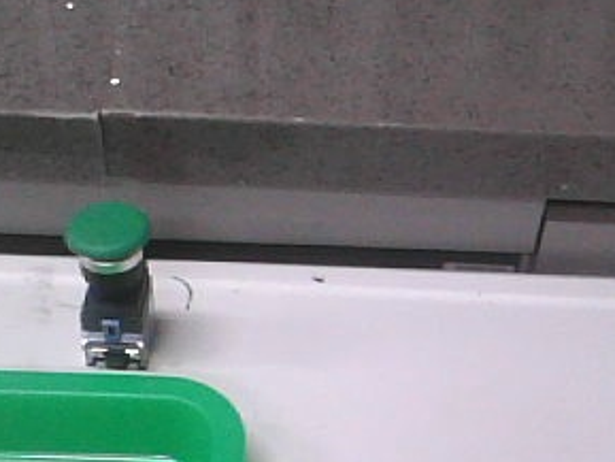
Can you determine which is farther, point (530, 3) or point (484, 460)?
point (530, 3)

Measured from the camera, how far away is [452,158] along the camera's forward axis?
51.8 centimetres

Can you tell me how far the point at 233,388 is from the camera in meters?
0.497

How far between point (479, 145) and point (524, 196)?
40 millimetres

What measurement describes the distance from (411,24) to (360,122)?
0.106 metres

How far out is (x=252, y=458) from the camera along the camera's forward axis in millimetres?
464

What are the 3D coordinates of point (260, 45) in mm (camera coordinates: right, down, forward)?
(-25, -99, 566)

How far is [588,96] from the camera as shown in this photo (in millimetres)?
536

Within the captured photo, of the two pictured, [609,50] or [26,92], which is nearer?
[26,92]

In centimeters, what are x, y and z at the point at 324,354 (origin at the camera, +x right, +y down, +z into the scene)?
(0.8, 6.1, 51.8)

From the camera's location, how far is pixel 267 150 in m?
0.519

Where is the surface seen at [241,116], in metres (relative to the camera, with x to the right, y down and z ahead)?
(-0.032, -0.056, 0.510)

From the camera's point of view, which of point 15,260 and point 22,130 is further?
point 15,260

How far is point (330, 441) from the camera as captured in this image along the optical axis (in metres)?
0.473

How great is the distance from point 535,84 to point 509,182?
56 mm

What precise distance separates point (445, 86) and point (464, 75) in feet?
0.054

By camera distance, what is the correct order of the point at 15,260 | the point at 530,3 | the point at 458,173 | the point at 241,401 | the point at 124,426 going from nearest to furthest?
the point at 124,426
the point at 241,401
the point at 458,173
the point at 15,260
the point at 530,3

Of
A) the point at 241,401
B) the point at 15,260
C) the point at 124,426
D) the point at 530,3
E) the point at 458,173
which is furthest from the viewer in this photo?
the point at 530,3

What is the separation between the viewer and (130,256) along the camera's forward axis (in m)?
0.469

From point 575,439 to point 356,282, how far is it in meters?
0.144

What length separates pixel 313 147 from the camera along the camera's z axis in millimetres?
517

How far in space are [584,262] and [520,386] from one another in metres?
0.101

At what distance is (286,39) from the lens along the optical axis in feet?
1.879
